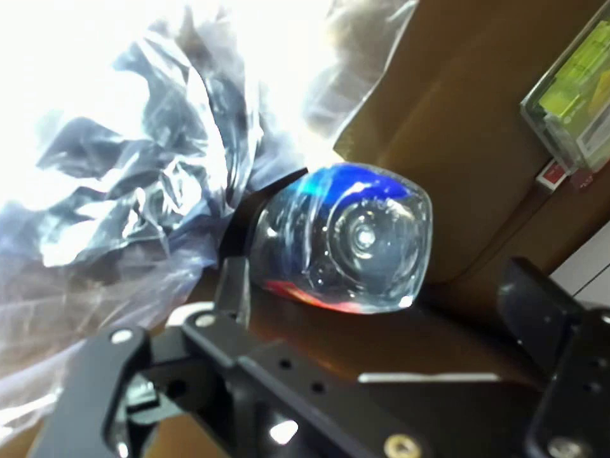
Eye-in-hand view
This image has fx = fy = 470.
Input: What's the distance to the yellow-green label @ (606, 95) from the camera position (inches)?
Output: ~12.4 in
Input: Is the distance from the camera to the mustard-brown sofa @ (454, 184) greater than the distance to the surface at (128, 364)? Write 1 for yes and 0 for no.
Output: 1
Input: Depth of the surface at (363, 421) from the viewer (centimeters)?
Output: ~7.4 cm
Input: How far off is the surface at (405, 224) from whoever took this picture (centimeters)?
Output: ~21.3 cm
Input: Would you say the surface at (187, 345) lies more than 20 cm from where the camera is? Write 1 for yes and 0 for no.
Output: 0
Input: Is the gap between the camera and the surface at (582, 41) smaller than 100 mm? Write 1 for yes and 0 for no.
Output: 0
